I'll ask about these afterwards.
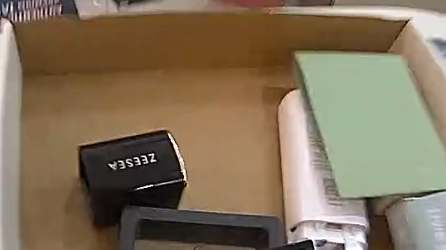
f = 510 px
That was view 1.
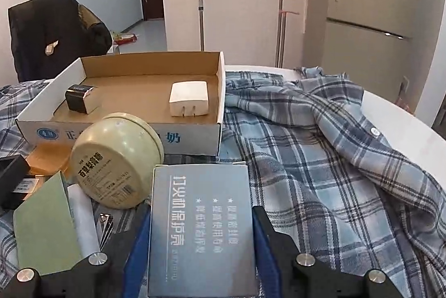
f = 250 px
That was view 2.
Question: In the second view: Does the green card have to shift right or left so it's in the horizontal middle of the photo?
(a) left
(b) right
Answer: b

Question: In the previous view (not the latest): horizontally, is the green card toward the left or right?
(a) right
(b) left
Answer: a

